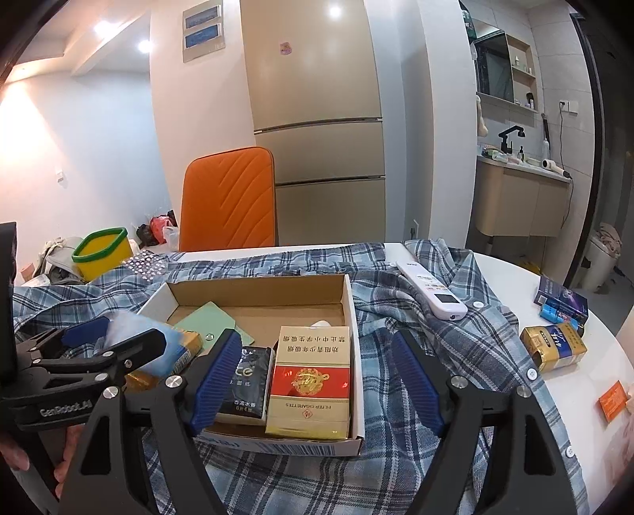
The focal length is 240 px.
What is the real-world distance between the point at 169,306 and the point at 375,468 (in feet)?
0.984

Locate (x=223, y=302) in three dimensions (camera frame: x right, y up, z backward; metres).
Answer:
(-0.119, -0.045, -0.291)

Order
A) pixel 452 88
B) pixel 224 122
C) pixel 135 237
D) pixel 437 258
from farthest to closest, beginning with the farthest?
1. pixel 135 237
2. pixel 224 122
3. pixel 452 88
4. pixel 437 258

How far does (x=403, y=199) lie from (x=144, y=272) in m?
1.526

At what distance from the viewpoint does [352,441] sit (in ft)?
0.366

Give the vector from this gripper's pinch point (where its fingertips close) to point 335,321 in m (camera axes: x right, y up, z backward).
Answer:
(0.019, -0.023, -0.132)

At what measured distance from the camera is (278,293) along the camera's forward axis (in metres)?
0.282

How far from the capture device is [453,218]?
1073 mm

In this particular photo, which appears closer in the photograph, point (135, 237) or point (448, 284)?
point (448, 284)

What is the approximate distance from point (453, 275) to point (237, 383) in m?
0.287

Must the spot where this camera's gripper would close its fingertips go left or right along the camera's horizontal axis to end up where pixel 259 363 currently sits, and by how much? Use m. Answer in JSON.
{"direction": "left", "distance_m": 0.045}

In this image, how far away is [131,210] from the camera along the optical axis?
227.7cm

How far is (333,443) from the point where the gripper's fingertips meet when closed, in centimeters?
6.8

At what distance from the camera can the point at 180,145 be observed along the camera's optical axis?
4.436 feet

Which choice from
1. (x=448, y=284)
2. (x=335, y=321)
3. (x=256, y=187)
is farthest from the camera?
(x=256, y=187)

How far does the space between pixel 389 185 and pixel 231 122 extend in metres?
1.104

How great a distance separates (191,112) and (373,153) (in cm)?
126.1

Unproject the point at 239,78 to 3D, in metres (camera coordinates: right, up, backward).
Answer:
(-0.480, 1.169, -1.111)

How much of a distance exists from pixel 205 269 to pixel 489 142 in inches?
69.41

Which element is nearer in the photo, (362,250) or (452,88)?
(362,250)

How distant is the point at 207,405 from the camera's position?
68 mm

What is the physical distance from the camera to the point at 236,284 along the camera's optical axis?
28.1cm

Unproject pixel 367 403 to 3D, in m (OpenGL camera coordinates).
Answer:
(0.040, -0.107, -0.167)

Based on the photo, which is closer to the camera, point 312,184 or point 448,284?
point 448,284

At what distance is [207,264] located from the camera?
1.281ft

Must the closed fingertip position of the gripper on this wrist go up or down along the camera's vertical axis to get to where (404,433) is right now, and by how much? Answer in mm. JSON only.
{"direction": "down", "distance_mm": 90}

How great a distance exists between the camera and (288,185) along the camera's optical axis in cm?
98.7
